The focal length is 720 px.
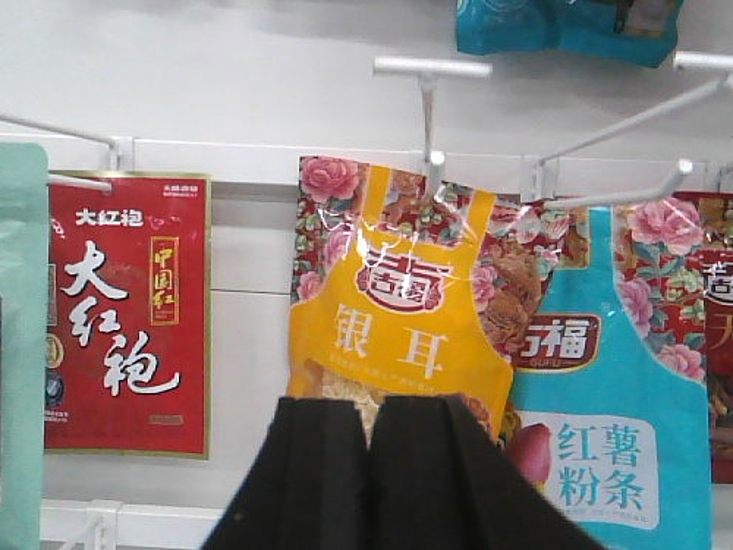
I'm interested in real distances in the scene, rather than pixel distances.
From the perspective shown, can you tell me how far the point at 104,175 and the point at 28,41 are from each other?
132 mm

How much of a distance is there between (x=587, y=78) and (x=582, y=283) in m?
0.17

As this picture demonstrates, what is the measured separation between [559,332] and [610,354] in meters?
0.04

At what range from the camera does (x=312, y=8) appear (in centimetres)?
55.4

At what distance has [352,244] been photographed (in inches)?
20.91

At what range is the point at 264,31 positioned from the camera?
1.829ft

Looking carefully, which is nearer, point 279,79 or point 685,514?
point 685,514

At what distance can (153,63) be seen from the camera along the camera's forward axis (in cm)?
56.4

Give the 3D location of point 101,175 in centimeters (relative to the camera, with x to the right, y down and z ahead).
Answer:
(-19.6, -7.4, 53.8)

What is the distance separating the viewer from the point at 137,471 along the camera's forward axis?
60.7 centimetres

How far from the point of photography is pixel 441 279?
0.50 m

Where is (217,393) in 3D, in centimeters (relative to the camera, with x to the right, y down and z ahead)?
(-12.2, 9.8, 59.8)

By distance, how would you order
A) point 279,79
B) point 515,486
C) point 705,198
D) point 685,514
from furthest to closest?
point 279,79 → point 705,198 → point 685,514 → point 515,486

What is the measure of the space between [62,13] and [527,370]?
1.450 feet

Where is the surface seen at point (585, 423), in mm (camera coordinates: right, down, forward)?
(145, 99, 485)

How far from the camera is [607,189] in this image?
539 millimetres

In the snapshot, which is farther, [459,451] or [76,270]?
[76,270]

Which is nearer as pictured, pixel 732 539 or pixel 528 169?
pixel 528 169

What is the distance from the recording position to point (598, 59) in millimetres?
552

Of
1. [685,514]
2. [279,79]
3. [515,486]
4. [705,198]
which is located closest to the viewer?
[515,486]

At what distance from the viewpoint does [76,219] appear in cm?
53.5

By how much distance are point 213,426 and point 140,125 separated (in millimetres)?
250

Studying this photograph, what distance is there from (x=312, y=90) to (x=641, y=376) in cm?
31.5
